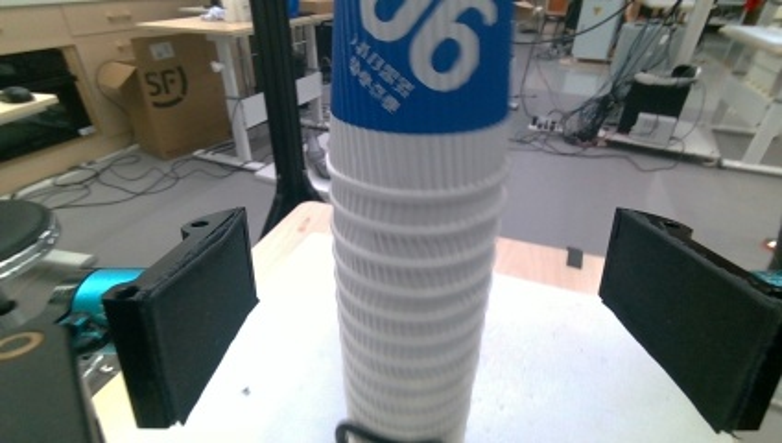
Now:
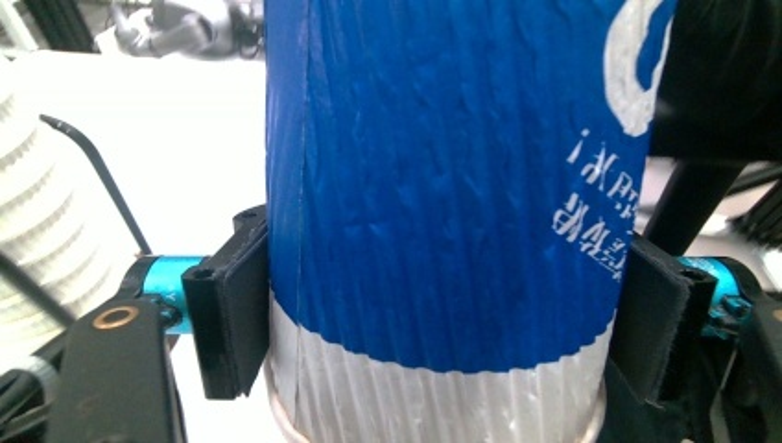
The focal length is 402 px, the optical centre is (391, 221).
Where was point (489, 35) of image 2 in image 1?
out of view
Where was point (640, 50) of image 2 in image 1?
out of view
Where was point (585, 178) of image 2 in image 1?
moved
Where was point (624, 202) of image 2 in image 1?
moved
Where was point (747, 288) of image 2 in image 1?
on the gripper
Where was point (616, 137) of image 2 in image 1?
moved
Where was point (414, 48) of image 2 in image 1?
out of view
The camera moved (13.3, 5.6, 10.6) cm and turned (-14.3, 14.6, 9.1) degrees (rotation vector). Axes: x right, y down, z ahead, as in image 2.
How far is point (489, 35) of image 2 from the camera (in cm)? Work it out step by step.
Same point in image 1: out of view, so can't triangulate
Estimated depth: about 5.0 cm
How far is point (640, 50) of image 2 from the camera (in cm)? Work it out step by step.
Same point in image 1: out of view, so can't triangulate
Estimated depth: about 5.3 cm
